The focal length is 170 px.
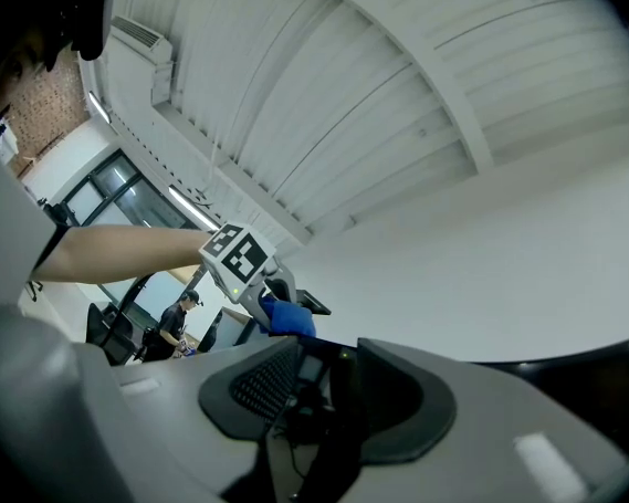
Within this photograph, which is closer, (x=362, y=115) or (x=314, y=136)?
(x=362, y=115)

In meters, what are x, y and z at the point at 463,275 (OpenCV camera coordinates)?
(0.540, 0.083, 0.472)

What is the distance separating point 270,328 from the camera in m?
0.273

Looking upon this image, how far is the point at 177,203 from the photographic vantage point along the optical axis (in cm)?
272.7

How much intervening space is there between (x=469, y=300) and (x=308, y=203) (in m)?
1.555

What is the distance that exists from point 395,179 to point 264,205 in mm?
1319

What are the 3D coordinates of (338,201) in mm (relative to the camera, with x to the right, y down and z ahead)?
(222, -466, 1519)

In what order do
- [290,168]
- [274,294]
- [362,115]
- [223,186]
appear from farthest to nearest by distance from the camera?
1. [223,186]
2. [290,168]
3. [362,115]
4. [274,294]

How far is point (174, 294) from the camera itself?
8.266ft

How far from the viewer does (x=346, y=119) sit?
95.4 cm

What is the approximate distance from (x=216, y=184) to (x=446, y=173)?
8.556ft

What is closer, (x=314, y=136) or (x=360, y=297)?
(x=360, y=297)

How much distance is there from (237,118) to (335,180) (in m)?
1.073

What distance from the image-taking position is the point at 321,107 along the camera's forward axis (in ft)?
3.127

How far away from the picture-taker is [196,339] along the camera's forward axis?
2.219 m

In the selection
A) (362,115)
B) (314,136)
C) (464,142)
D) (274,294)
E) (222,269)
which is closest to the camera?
(222,269)

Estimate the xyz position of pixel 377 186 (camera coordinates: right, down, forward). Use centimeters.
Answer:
(49.2, -52.3, 122.9)

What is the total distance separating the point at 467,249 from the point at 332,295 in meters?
0.801

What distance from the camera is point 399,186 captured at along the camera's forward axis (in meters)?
1.137

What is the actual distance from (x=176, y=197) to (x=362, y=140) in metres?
2.376

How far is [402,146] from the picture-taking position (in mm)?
919

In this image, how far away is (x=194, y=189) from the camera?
2.510 meters

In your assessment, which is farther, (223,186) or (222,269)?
(223,186)
